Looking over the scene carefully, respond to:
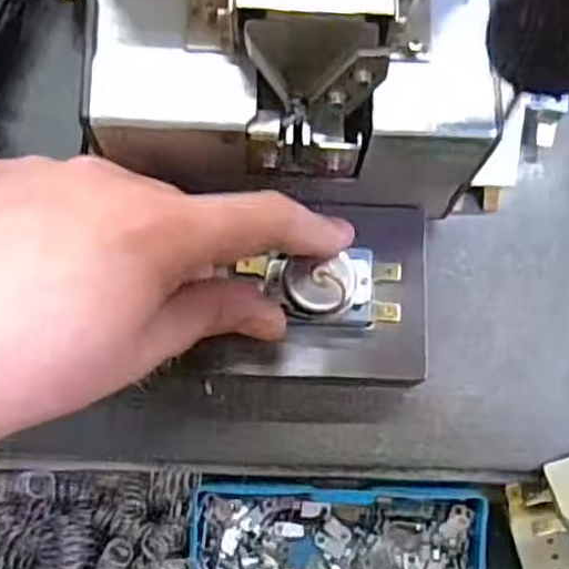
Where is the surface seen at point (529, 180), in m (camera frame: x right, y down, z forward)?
(0.106, -0.045, 0.310)

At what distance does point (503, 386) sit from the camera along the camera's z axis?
0.935 feet

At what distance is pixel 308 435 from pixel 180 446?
5.0 centimetres

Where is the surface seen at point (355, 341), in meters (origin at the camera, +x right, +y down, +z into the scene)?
(0.026, 0.021, 0.264)

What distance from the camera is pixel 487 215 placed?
30.4 centimetres

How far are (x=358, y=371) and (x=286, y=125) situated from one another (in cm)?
9.1

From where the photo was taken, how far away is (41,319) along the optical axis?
18.3 centimetres

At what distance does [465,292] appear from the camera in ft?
0.959

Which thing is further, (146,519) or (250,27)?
(146,519)

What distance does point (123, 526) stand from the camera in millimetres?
277

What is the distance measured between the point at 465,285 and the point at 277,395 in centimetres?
8.9

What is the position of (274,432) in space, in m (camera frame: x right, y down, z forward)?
(-0.004, 0.058, 0.282)

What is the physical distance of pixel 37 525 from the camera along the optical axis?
0.918ft

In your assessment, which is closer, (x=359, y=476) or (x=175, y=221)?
(x=175, y=221)

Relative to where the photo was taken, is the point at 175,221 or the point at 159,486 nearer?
the point at 175,221

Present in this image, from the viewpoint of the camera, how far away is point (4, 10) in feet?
0.971

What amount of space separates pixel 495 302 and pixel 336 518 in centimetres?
11.1

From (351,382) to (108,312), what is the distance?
104 mm

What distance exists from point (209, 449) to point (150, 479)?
0.98 inches

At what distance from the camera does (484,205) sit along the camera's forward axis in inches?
11.96

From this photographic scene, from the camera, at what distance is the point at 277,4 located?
204mm
